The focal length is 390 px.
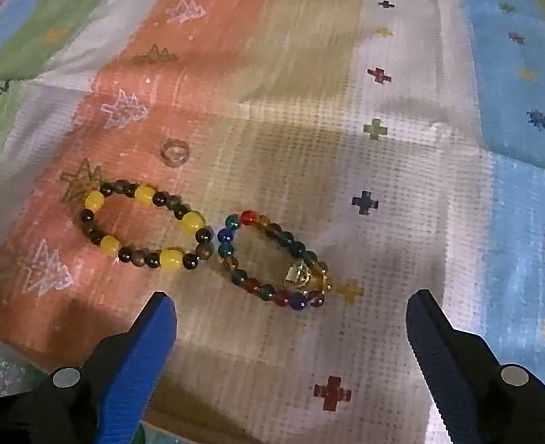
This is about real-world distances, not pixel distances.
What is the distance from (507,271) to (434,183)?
0.074m

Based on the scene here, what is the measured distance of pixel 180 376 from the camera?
0.200 metres

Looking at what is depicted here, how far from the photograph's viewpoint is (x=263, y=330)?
0.691ft

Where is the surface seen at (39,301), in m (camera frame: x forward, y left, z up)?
(0.214, 0.149, -0.052)

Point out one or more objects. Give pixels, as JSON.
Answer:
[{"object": "small ring", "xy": [175, 153]}, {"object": "multicolour bead bracelet", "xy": [277, 261]}, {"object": "yellow-and-dark bead bracelet", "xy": [147, 228]}]

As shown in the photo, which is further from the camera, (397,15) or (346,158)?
(397,15)

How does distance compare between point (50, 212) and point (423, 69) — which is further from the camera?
point (423, 69)

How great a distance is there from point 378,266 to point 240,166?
0.108 m

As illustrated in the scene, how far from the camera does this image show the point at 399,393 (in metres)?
0.186

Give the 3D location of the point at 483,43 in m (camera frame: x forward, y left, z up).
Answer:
(0.299, -0.195, 0.165)

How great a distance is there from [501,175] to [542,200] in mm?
37

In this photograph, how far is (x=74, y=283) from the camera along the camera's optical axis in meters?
0.222

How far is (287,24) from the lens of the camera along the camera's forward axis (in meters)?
0.313

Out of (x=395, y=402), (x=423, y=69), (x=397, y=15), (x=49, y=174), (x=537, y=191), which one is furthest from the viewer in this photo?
(x=397, y=15)

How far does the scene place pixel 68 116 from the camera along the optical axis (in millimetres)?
278

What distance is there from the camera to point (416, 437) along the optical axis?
0.173 m

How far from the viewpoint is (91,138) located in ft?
0.882

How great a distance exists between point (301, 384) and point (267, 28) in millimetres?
281
